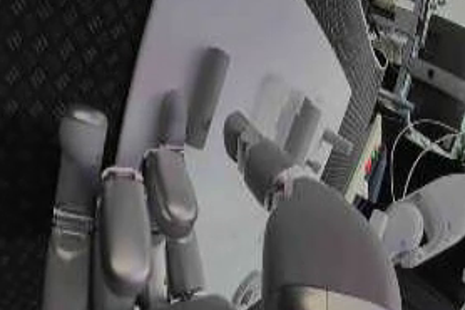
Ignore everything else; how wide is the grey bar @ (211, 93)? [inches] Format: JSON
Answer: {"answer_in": 0.7}
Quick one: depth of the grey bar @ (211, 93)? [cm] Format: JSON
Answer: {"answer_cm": 12.8}
